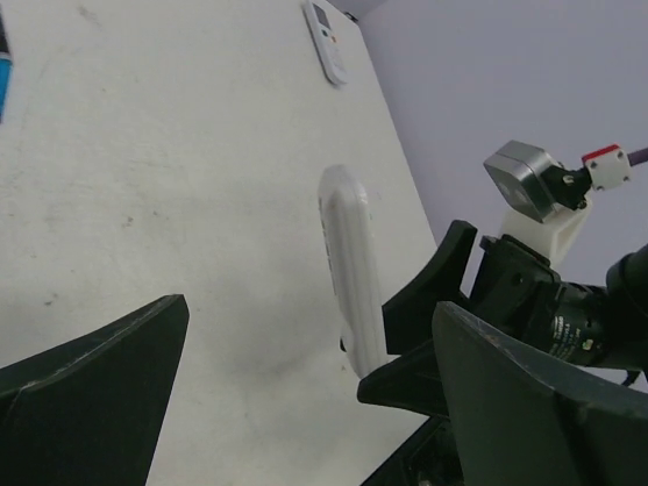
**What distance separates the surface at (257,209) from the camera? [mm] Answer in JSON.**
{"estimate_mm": 449}

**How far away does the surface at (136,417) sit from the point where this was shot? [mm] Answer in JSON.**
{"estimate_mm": 112}

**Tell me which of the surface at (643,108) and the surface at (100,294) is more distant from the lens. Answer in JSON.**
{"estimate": "surface at (643,108)"}

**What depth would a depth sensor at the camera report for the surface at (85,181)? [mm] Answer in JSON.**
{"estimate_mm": 305}

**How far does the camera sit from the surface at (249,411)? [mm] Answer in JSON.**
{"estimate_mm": 352}

